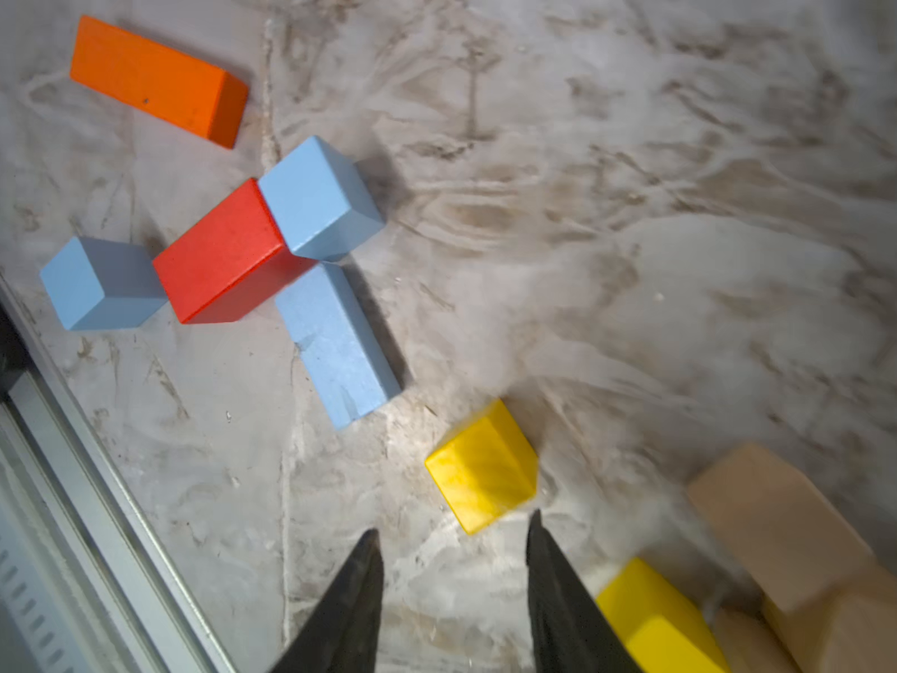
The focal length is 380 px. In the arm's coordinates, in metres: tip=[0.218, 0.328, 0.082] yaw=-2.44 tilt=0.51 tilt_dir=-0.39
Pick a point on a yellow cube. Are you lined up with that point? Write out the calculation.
Yellow cube: at (482, 466)
Where the gripper would land: (484, 492)
Offset right in the image ~ -0.001 m
Offset up in the image ~ 0.008 m
Image right, in the arm's axes = (cos(yaw), sin(yaw)) = (cos(-2.44), sin(-2.44)) = (-0.764, -0.645)
Image up, in the arm's axes = (-sin(yaw), cos(yaw)) = (0.645, -0.764)
Move = offset right * image right + offset up * image up = -0.001 * (-0.764, -0.645) + 0.008 * (0.645, -0.764) = (0.006, -0.005) m
Goal = tip + move = (0.218, 0.328) + (0.006, -0.005) = (0.224, 0.323) m
Distance to move = sqrt(0.006**2 + (-0.005)**2) = 0.008 m
Lined up (within 0.02 m)? 0.008 < 0.02, so yes
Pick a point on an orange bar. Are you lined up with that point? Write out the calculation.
Orange bar: at (157, 79)
Where the gripper would land: (484, 492)
Offset right in the image ~ -0.153 m
Offset up in the image ~ 0.155 m
Image right, in the arm's axes = (cos(yaw), sin(yaw)) = (cos(-2.44), sin(-2.44)) = (-0.764, -0.645)
Image up, in the arm's axes = (-sin(yaw), cos(yaw)) = (0.645, -0.764)
Move = offset right * image right + offset up * image up = -0.153 * (-0.764, -0.645) + 0.155 * (0.645, -0.764) = (0.217, -0.020) m
Goal = tip + move = (0.218, 0.328) + (0.217, -0.020) = (0.435, 0.308) m
Distance to move = sqrt(0.217**2 + (-0.020)**2) = 0.218 m
Lined up (within 0.02 m)? 0.218 >= 0.02, so no
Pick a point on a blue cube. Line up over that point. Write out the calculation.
Blue cube: at (319, 197)
Where the gripper would land: (484, 492)
Offset right in the image ~ -0.061 m
Offset up in the image ~ 0.096 m
Image right, in the arm's axes = (cos(yaw), sin(yaw)) = (cos(-2.44), sin(-2.44)) = (-0.764, -0.645)
Image up, in the arm's axes = (-sin(yaw), cos(yaw)) = (0.645, -0.764)
Move = offset right * image right + offset up * image up = -0.061 * (-0.764, -0.645) + 0.096 * (0.645, -0.764) = (0.109, -0.034) m
Goal = tip + move = (0.218, 0.328) + (0.109, -0.034) = (0.327, 0.294) m
Distance to move = sqrt(0.109**2 + (-0.034)**2) = 0.114 m
Lined up already (within 0.02 m)? 0.114 >= 0.02, so no
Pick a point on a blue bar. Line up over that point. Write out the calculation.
Blue bar: at (345, 374)
Where the gripper would land: (484, 492)
Offset right in the image ~ -0.061 m
Offset up in the image ~ 0.033 m
Image right, in the arm's axes = (cos(yaw), sin(yaw)) = (cos(-2.44), sin(-2.44)) = (-0.764, -0.645)
Image up, in the arm's axes = (-sin(yaw), cos(yaw)) = (0.645, -0.764)
Move = offset right * image right + offset up * image up = -0.061 * (-0.764, -0.645) + 0.033 * (0.645, -0.764) = (0.068, 0.014) m
Goal = tip + move = (0.218, 0.328) + (0.068, 0.014) = (0.286, 0.342) m
Distance to move = sqrt(0.068**2 + 0.014**2) = 0.069 m
Lined up already (within 0.02 m)? 0.069 >= 0.02, so no
